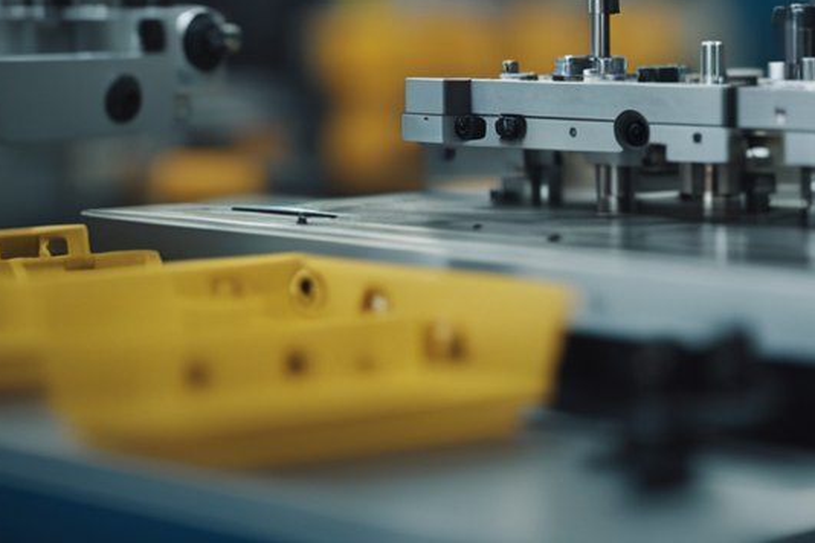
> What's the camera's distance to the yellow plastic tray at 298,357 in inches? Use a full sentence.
The z-distance from the camera to the yellow plastic tray at 298,357 is 44.2 inches.
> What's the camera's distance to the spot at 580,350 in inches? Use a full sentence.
The z-distance from the camera to the spot at 580,350 is 47.1 inches.
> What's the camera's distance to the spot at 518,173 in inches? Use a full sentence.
The z-distance from the camera to the spot at 518,173 is 56.5 inches.
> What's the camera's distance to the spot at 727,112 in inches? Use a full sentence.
The z-distance from the camera to the spot at 727,112 is 50.6 inches.
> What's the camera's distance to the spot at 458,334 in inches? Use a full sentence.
The z-distance from the camera to the spot at 458,334 is 45.5 inches.
